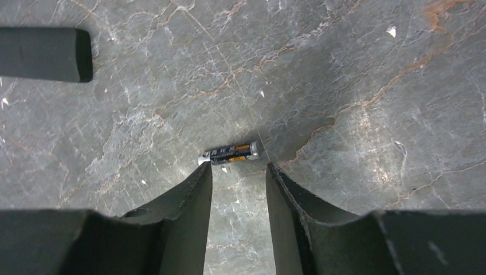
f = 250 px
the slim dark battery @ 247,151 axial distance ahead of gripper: 8 millimeters.
